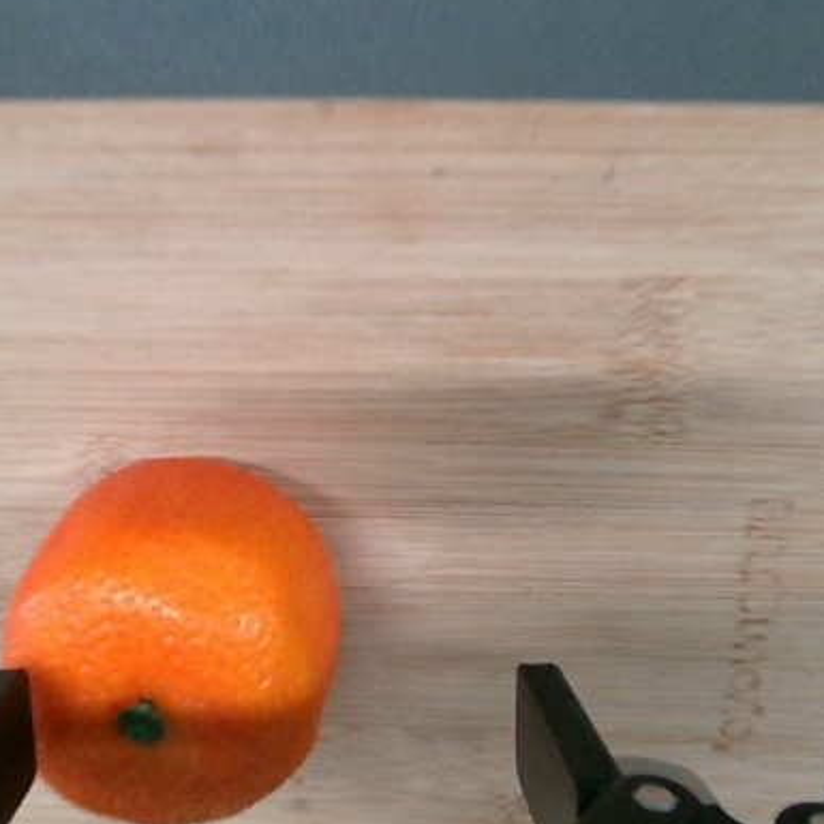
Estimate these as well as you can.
**Question:** left or right to line up w/ the orange?
**Answer:** Left

**Question:** Please estimate the fingertips' distance from the wooden board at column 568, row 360.
**Answer:** 97 mm

**Question:** Where along the depth axis is the orange, counting from the camera?
**Answer:** 144 mm

**Question:** In the tool frame, what's the up-or-down component of the offset to the orange from the tool axis?
**Answer:** 26 mm up

